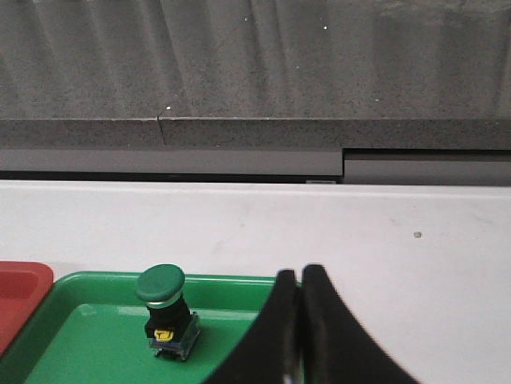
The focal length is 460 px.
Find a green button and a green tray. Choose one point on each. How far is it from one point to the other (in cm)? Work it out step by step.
Green button: pixel (161, 281), depth ≈ 36.3 cm
Green tray: pixel (81, 356), depth ≈ 40.3 cm
Gap in the image plane ≈ 10.9 cm
Depth gap = 40.3 - 36.3 = 4.0 cm
Straight-line distance = √(gap in the image plane² + depth gap²) = √(10.9² + 4.0²) = 11.6 cm
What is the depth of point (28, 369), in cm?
38.9
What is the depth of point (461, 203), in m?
0.543
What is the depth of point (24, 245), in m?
0.534
